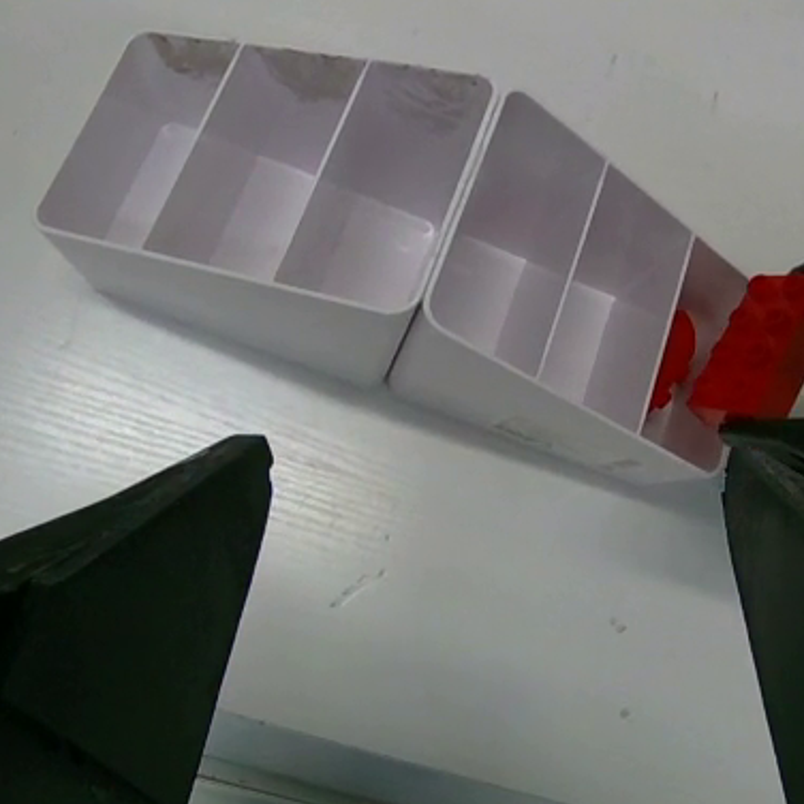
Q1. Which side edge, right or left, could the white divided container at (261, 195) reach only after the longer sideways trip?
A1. right

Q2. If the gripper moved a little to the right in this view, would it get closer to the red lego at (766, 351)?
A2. yes

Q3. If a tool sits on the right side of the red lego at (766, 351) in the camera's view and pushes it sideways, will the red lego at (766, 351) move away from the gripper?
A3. no

